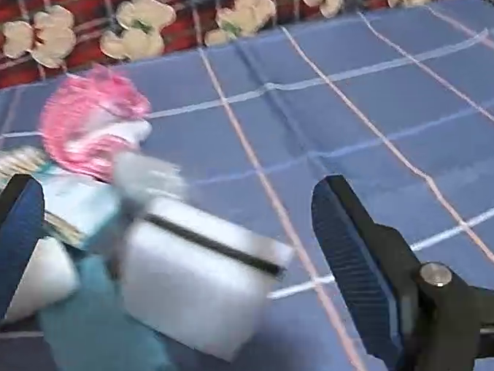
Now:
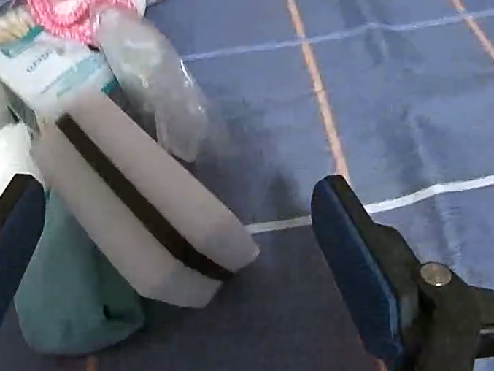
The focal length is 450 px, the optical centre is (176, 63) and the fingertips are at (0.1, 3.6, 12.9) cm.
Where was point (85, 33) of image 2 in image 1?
[92, 168]
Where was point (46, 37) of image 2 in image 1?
[60, 171]
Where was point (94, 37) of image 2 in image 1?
[103, 172]
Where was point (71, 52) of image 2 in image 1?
[88, 182]
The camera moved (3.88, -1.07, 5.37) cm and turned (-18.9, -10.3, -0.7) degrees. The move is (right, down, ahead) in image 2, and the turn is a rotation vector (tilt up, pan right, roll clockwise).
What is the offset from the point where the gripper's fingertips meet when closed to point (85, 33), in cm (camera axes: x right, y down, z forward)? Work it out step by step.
In image 1: (92, 168)
Lens distortion: small
With the camera's turn undone = (92, 168) rotated by (18.9, 10.3, 0.7) degrees = (175, 16)
Parallax in x = 175 - 85 = 90 px
Pixels from centre = 175 - 176 = -1 px
Depth = (focal length * move right - pixels from centre * move ahead) / parallax = (450 * 3.88 - (-1) * 5.37) / 90 = (1746 - (-5.37)) / 90 = 1751.37 / 90 = 19.5 cm
Right of the camera = (x - centre x) * depth / focal length = (85 - 176) * 19.5 / 450 = -3.9 cm
Down from the camera = (y - centre y) * depth / focal length = (33 - 63) * 19.5 / 450 = -1.3 cm
Offset = (right, down, depth) - fingertips = (-3.9, -1.3, 19.5) - (0.1, 3.6, 12.9) = (-4.0, -4.9, 6.6) cm
Between the fingers? no
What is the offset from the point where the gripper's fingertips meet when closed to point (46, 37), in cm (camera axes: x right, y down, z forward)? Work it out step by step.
In image 1: (60, 171)
Lens distortion: small
With the camera's turn undone = (60, 171) rotated by (18.9, 10.3, 0.7) degrees = (145, 18)
Parallax in x = 145 - 46 = 99 px
Pixels from centre = 145 - 176 = -31 px
Depth = (focal length * move right - pixels from centre * move ahead) / parallax = (450 * 3.88 - (-31) * 5.37) / 99 = (1746 - (-166.47)) / 99 = 1912.47 / 99 = 19.3 cm
Right of the camera ≈ -5.8 cm
Down from the camera ≈ -1.1 cm
Offset = (right, down, depth) - fingertips = (-5.8, -1.1, 19.3) - (0.1, 3.6, 12.9) = (-5.9, -4.7, 6.4) cm
Between the fingers? no
